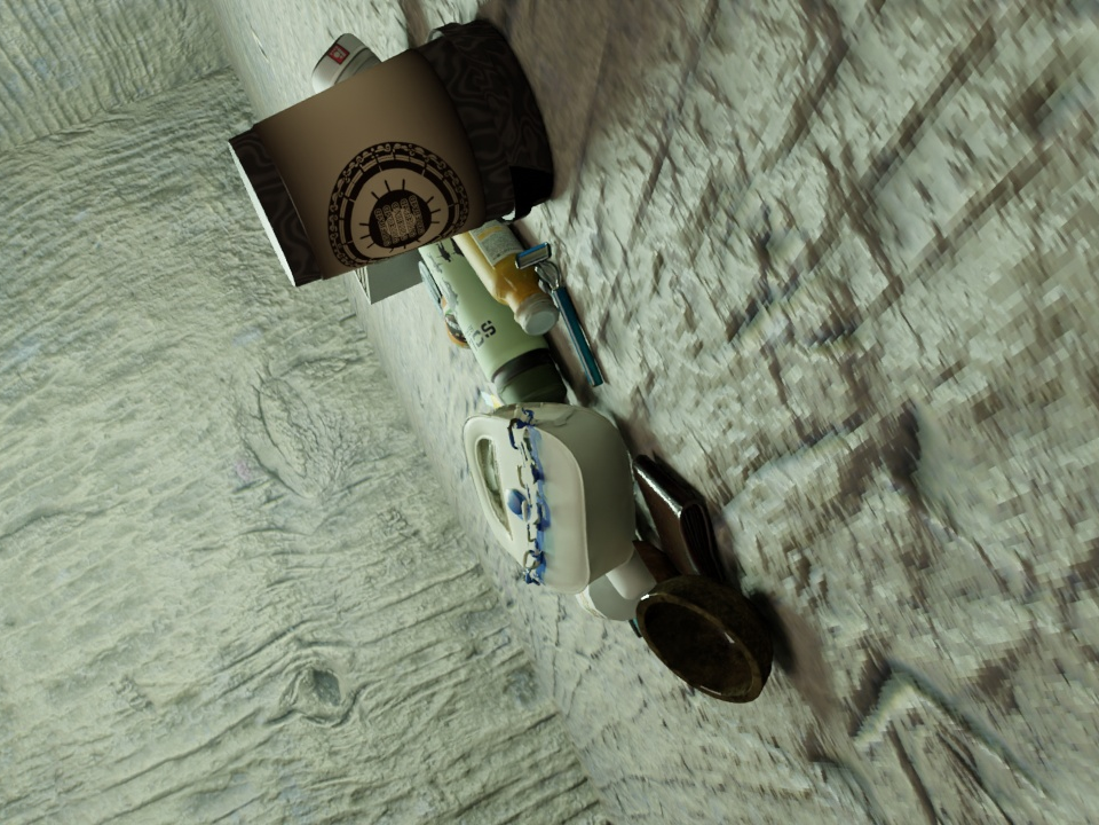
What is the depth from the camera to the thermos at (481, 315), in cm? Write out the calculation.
Opposite edges: (428, 246), (549, 402)
Physical size across the view ≈ 21.5 cm
Apparent size = √((549 - 428)² + (402 - 246)²) = 197 px
Focal length ≈ 1050 px
Depth = focal length × physical size / apparent size = 1050 × 21.5 / 197 = 114.6 cm
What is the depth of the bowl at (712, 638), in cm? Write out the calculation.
Opposite edges: (655, 586), (762, 692)
Physical size across the view ≈ 12.5 cm
Apparent size = √((762 - 655)² + (692 - 586)²) = 151 px
Depth = focal length × physical size / apparent size = 1050 × 12.5 / 151 = 86.9 cm
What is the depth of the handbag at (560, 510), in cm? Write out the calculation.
Opposite edges: (555, 403), (555, 592)
Physical size across the view ≈ 19.2 cm
Apparent size = 592 - 403 = 189 px
Depth = focal length × physical size / apparent size = 1050 × 19.2 / 189 = 106.7 cm
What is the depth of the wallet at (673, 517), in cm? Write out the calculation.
Opposite edges: (637, 455), (724, 580)
Physical size across the view ≈ 13.5 cm
Apparent size = √((724 - 637)² + (580 - 455)²) = 152 px
Depth = focal length × physical size / apparent size = 1050 × 13.5 / 152 = 93.3 cm
